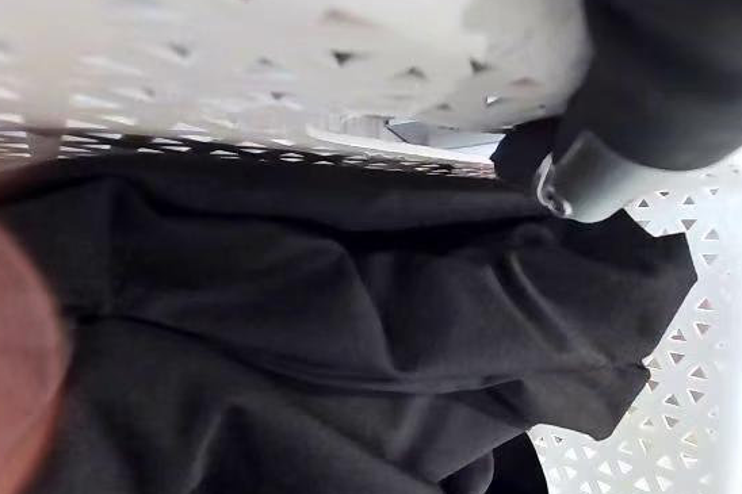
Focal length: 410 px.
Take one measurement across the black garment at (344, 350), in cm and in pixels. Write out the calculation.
Real size ~ 17.2 cm
Opposite edges: (75, 350), (650, 350)
Size in pixels = 650 - 75 = 575 px
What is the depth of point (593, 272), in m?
0.141
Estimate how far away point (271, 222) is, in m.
0.110
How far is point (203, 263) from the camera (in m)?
0.104
